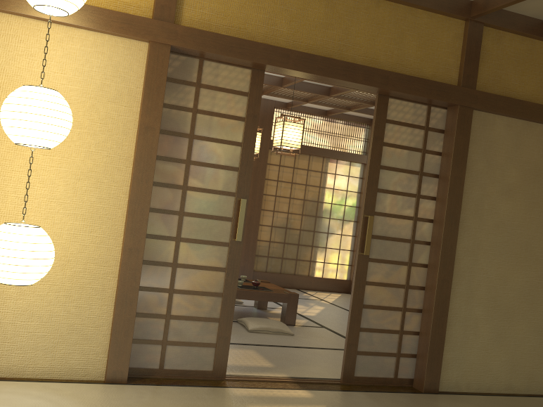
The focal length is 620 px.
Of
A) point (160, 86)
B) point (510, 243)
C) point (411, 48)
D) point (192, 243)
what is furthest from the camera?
point (510, 243)

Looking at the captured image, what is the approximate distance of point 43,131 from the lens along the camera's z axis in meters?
3.05

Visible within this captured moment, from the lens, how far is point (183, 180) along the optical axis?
429cm

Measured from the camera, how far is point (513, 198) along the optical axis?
5177 millimetres

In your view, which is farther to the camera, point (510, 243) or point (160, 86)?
point (510, 243)

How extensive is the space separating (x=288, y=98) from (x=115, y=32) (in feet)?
18.0

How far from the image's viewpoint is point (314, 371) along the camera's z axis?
500 cm

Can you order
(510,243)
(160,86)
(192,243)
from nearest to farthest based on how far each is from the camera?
(160,86), (192,243), (510,243)

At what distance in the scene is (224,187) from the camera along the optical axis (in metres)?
4.41

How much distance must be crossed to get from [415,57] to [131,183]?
7.75ft

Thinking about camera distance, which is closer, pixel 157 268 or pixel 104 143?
pixel 104 143

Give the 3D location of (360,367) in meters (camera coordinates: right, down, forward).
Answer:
(0.68, 1.26, 4.87)

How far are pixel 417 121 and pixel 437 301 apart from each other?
1.41 m

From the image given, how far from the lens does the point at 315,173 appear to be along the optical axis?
10432 mm

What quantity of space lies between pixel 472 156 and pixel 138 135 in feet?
8.68

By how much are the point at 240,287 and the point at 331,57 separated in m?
3.15

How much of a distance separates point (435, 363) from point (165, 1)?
3.34 metres

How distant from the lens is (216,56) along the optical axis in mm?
4215

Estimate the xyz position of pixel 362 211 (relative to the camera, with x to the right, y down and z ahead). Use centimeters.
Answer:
(70, 6, 482)

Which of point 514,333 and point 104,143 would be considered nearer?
point 104,143

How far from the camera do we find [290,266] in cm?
1033

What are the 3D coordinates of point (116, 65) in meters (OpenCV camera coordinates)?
(-1.00, -0.89, 3.98)

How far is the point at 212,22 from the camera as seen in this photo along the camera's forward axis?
420 centimetres
